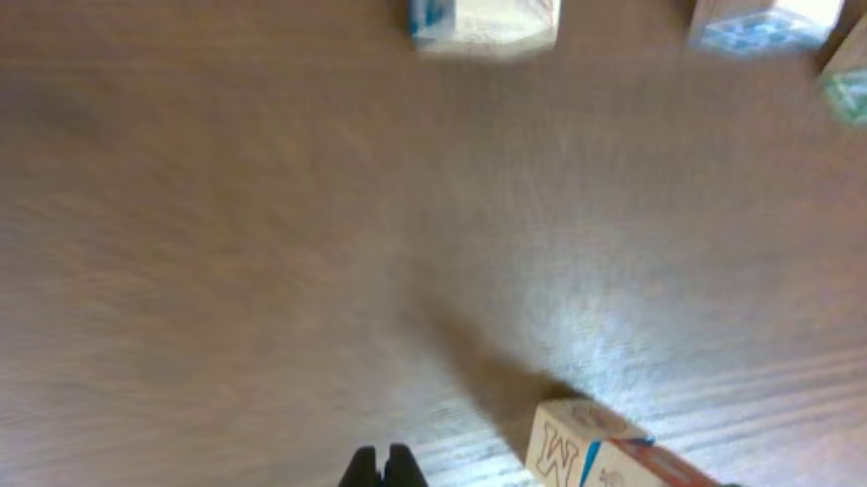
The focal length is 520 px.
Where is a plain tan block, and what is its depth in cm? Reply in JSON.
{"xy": [576, 423], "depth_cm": 18.9}
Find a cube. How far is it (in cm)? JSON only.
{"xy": [744, 29], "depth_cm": 16.9}
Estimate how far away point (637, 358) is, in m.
0.215
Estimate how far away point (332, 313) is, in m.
0.169
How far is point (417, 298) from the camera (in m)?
0.177
